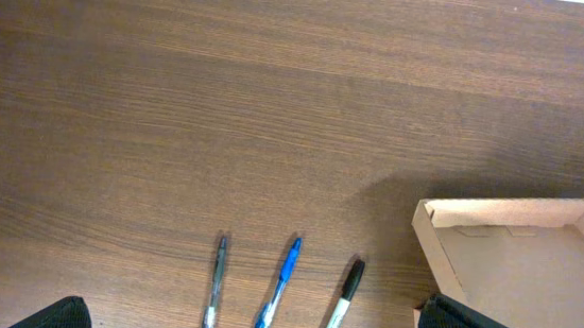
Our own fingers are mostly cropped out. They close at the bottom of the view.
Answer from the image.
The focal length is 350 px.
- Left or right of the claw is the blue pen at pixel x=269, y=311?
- right
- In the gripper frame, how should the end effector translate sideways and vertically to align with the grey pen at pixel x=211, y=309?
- 5.8 cm to the left, then 24.1 cm down
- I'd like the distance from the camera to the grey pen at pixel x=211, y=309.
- 41.9 cm
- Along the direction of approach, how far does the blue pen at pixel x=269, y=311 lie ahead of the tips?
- 23.9 cm
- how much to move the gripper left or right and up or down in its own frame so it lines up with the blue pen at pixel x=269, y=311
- 1.2 cm to the right, then 24.1 cm down
